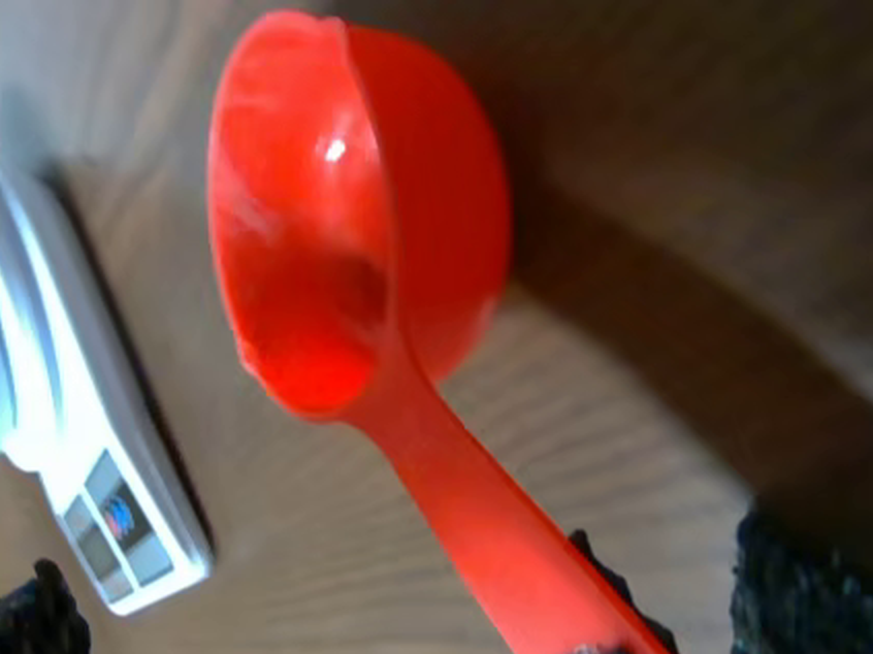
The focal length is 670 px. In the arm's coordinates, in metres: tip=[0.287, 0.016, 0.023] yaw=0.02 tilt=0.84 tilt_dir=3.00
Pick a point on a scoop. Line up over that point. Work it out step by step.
Scoop: pixel (353, 176)
Where the gripper would land: (566, 511)
Offset right in the image ≈ -0.036 m
Offset up in the image ≈ 0.059 m
Image right, in the arm's axes = (cos(yaw), sin(yaw)) = (cos(0.02), sin(0.02)) = (1.000, 0.020)
Image up, in the arm's axes = (-sin(yaw), cos(yaw)) = (-0.020, 1.000)
Move = offset right * image right + offset up * image up = -0.036 * (1.000, 0.020) + 0.059 * (-0.020, 1.000) = (-0.037, 0.058) m
New position = tip + move = (0.287, 0.016) + (-0.037, 0.058) = (0.250, 0.074) m
Length of the move = sqrt((-0.037)^2 + 0.058^2) = 0.069 m
Lined up before the move (within 0.02 m)? 0.069 >= 0.02, so no
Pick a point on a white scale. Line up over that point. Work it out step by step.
White scale: pixel (83, 440)
Where the gripper would land: (566, 511)
Offset right in the image ≈ -0.220 m
Offset up in the image ≈ -0.054 m, after correcting for the viewing angle (in raw pixels, the point is above the landing spot)
Image right, in the arm's axes = (cos(yaw), sin(yaw)) = (cos(0.02), sin(0.02)) = (1.000, 0.020)
Image up, in the arm's axes = (-sin(yaw), cos(yaw)) = (-0.020, 1.000)
Move = offset right * image right + offset up * image up = -0.220 * (1.000, 0.020) + (-0.054) * (-0.020, 1.000) = (-0.219, -0.058) m
New position = tip + move = (0.287, 0.016) + (-0.219, -0.058) = (0.068, -0.042) m
Length of the move = sqrt((-0.219)^2 + (-0.058)^2) = 0.227 m
Lined up before the move (within 0.02 m)? 0.227 >= 0.02, so no
